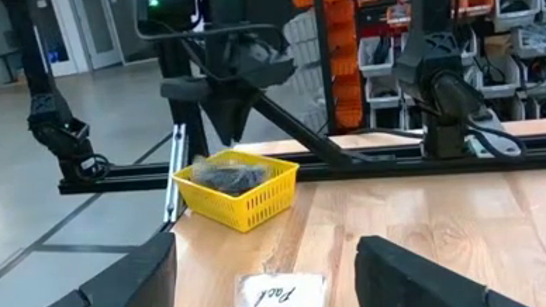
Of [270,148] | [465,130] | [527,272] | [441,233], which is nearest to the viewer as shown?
[527,272]

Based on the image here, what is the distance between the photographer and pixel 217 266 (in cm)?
49.9

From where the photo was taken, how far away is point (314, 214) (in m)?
0.579

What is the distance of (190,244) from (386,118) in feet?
6.214

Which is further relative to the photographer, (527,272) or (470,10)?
(470,10)

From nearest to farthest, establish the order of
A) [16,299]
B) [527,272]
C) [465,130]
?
[527,272], [465,130], [16,299]

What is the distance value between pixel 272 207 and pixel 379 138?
26.4cm

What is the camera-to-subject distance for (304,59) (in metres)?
2.778

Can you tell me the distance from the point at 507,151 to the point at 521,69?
5.429ft

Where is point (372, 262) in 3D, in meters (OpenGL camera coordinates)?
(0.020, -0.023, -0.097)

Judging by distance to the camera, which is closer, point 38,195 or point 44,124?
point 44,124

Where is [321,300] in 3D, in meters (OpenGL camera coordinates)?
(0.043, -0.136, -0.421)

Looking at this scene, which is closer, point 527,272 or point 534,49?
point 527,272

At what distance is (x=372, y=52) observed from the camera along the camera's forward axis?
2267 mm

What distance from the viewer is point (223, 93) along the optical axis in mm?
558

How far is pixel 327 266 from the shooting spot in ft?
1.554

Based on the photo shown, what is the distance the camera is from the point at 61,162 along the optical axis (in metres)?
0.754

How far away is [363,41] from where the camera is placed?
2.266 m

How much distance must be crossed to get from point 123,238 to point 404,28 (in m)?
1.707

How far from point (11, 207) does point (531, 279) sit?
3207mm

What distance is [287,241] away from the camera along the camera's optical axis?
53.1 cm

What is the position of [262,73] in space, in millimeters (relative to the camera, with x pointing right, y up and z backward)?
(-14, 93, -541)

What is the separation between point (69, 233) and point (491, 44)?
91.03 inches
